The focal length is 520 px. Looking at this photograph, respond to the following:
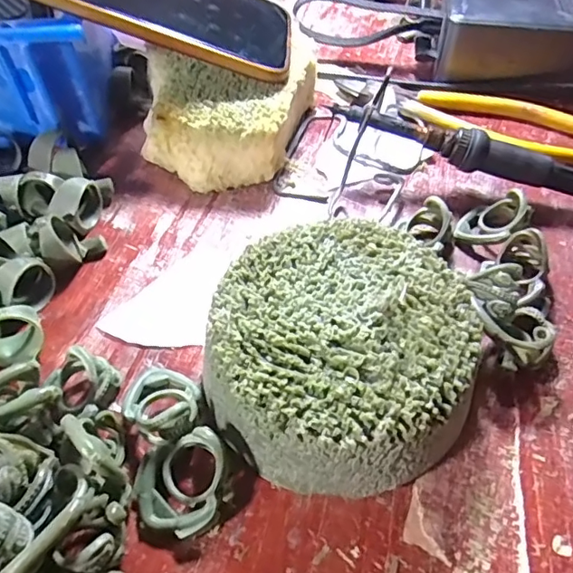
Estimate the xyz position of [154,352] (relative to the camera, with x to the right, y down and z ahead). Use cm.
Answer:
(-5.9, 2.9, 23.6)

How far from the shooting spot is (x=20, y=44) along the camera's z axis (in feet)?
0.837

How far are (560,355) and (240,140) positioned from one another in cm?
18.7

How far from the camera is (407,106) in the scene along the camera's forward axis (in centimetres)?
33.1

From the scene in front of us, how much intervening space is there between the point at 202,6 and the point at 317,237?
0.535 feet

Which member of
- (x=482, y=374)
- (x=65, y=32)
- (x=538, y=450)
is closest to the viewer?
(x=538, y=450)

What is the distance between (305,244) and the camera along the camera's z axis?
214 mm

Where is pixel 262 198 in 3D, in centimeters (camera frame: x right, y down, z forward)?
(-1.4, -4.9, 29.5)

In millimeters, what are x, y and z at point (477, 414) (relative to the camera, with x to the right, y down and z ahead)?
(79, 53, 218)

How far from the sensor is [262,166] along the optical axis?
288 millimetres

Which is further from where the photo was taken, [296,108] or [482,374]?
[296,108]

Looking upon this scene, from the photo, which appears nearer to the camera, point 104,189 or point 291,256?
point 291,256

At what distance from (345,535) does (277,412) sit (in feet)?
0.183

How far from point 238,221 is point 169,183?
0.051 metres

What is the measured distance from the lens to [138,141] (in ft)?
1.062

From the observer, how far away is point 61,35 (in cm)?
25.5

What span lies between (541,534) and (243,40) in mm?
267

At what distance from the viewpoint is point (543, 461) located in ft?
0.674

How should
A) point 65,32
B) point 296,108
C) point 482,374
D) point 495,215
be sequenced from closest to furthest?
point 482,374 → point 65,32 → point 495,215 → point 296,108

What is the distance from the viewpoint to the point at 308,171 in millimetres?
306

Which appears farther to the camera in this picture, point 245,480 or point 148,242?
point 148,242

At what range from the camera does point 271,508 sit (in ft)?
0.645

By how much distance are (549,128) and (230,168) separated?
20.6cm
